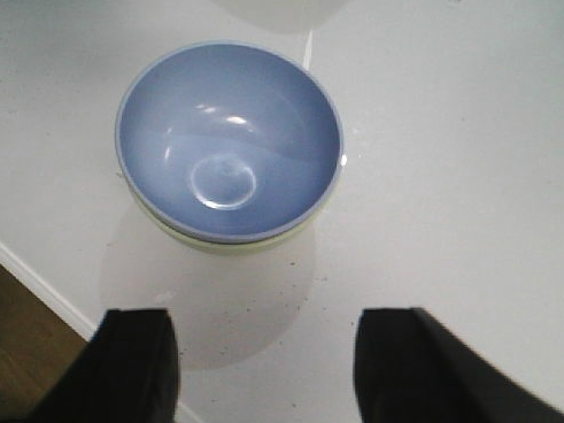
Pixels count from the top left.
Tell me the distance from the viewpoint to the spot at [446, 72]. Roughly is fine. Approximately 18 in.
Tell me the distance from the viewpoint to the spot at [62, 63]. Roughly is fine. Approximately 17 in.
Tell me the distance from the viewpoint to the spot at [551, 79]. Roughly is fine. Approximately 18 in.
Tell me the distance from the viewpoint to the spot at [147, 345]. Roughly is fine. Approximately 4 in.
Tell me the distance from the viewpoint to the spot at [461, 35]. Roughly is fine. Approximately 19 in.
